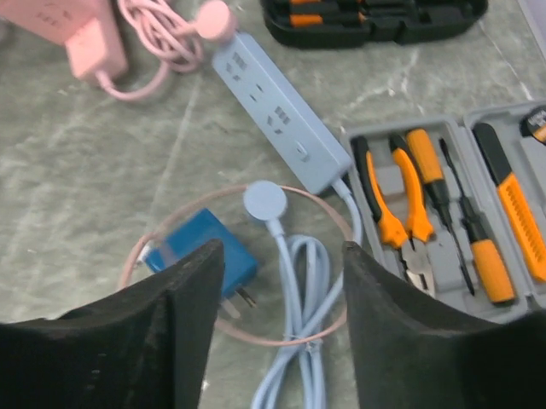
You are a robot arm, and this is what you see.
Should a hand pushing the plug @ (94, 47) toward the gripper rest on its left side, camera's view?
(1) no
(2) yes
2
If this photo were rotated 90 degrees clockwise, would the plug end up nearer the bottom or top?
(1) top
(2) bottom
1
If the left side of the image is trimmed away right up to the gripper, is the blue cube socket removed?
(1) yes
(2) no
1
